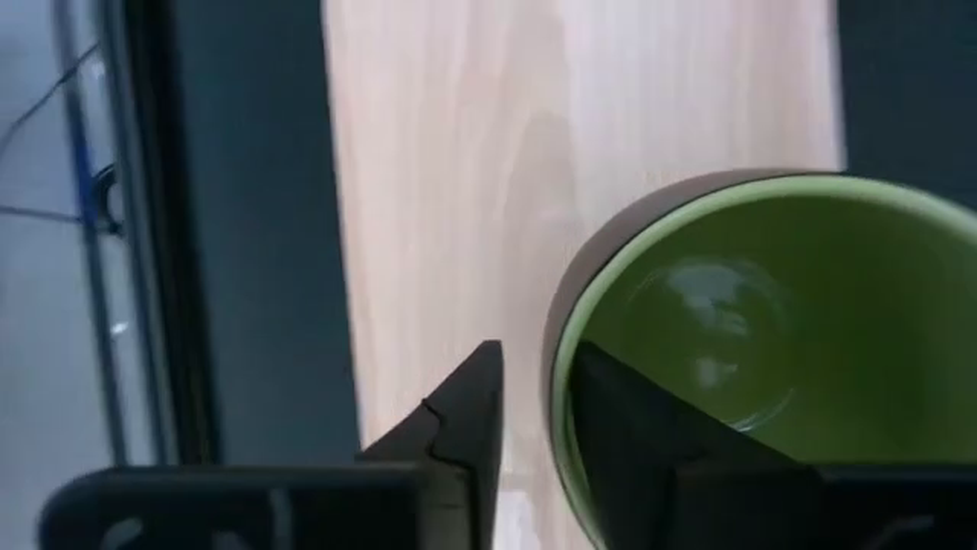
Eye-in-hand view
Before grasping the green mug, does the gripper need to go left? No
What is the forward (approach-axis) distance from the jaw tips to the green mug (mm)? Leave out the unit. 32
How far up or down in the gripper frame must the TCP shift to be aligned with the green mug (mm)? Leave out the unit. Count up as positive. 8
